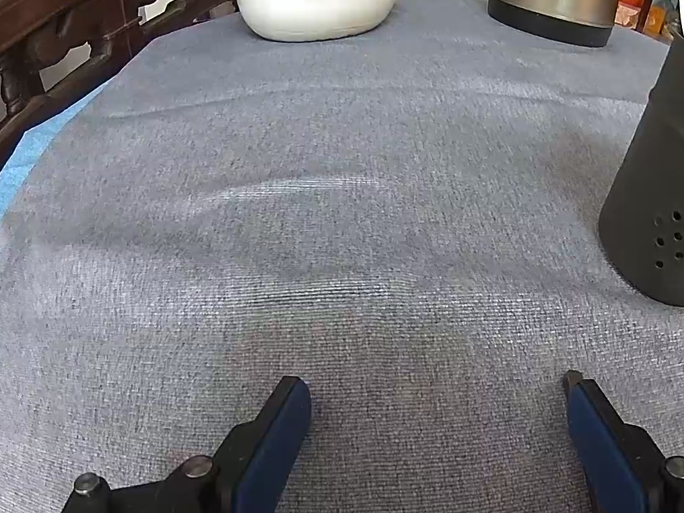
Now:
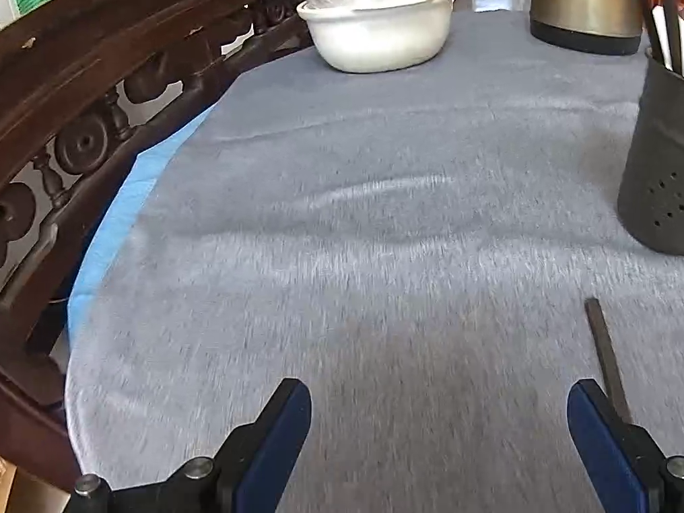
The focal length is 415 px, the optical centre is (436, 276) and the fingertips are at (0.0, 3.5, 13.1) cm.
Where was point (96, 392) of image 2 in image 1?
out of view
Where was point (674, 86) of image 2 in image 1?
out of view
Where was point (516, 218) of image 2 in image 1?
[466, 242]
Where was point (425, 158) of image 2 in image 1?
[348, 149]
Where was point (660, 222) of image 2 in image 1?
[664, 263]
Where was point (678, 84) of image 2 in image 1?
out of view
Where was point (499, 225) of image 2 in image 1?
[442, 253]
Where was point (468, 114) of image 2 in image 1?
[408, 95]
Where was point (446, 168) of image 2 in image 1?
[374, 165]
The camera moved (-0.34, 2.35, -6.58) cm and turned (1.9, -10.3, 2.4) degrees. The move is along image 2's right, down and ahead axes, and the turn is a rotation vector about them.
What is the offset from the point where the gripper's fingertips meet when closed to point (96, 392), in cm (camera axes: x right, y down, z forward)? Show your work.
In image 1: out of view, so can't triangulate
Depth: about 16.2 cm
Right of the camera: about -18.5 cm
Down from the camera: about 6.3 cm
Offset = (right, down, depth) - fingertips = (-18.5, 6.3, 16.2) - (0.0, 3.5, 13.1) = (-18.5, 2.8, 3.1) cm
Between the fingers? no
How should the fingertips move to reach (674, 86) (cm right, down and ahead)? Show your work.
In image 1: out of view, so can't triangulate
Depth: about 14.8 cm
Right of the camera: about 10.6 cm
Down from the camera: about -8.5 cm
Offset = (right, down, depth) - fingertips = (10.6, -8.5, 14.8) - (0.0, 3.5, 13.1) = (10.6, -12.0, 1.7) cm
Between the fingers? no
